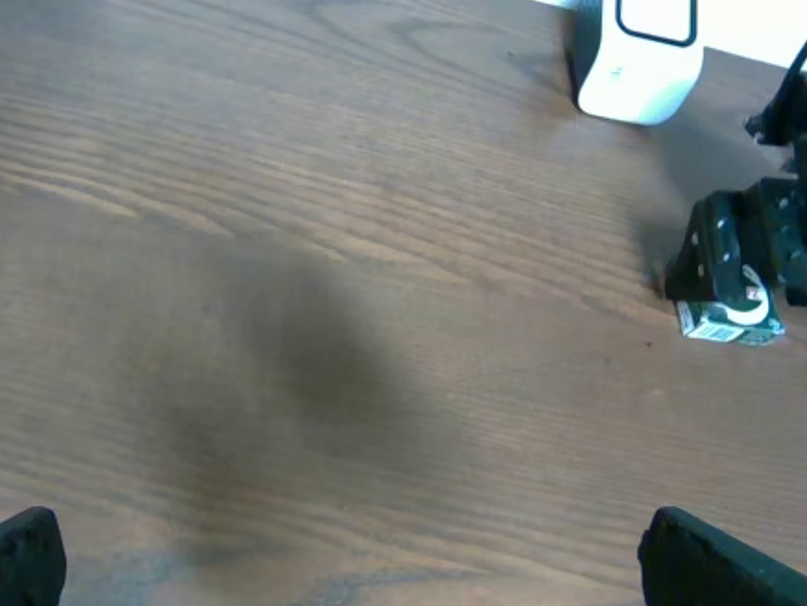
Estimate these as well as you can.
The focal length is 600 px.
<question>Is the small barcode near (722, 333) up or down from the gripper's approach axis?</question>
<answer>Move down.</answer>
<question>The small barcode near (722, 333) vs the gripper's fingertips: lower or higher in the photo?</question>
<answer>The small barcode near (722, 333) is higher in the photo.</answer>
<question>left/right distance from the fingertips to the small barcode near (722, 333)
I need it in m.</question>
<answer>Roughly 0.258 m to the right.</answer>
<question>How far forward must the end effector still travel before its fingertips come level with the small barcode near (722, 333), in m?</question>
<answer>0.298 m.</answer>
